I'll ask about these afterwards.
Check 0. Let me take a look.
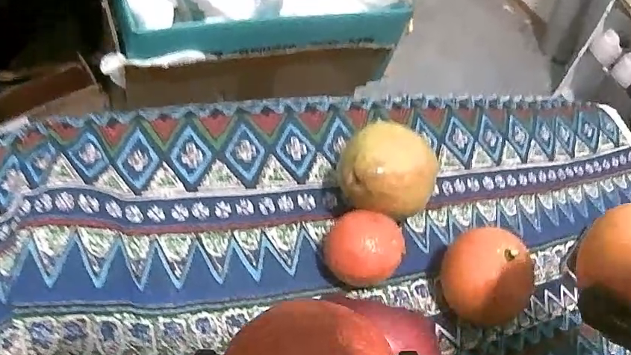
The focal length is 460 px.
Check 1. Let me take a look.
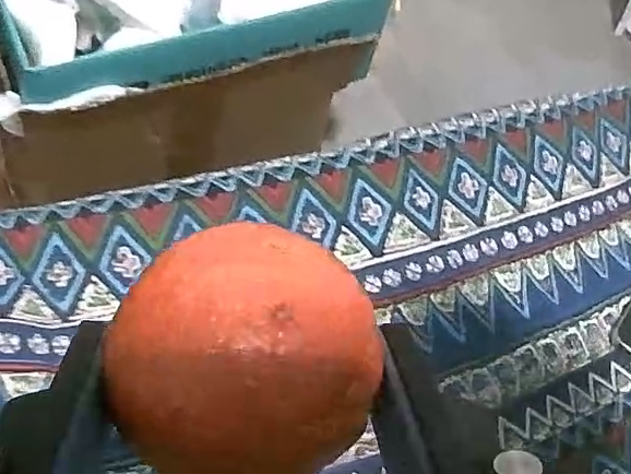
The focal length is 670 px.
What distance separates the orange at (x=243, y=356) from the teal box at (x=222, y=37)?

467 mm

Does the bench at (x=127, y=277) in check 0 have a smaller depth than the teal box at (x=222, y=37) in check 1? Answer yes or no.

yes

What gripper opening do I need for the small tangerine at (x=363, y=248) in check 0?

45 mm

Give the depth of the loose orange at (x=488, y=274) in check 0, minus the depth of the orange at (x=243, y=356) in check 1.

166 mm

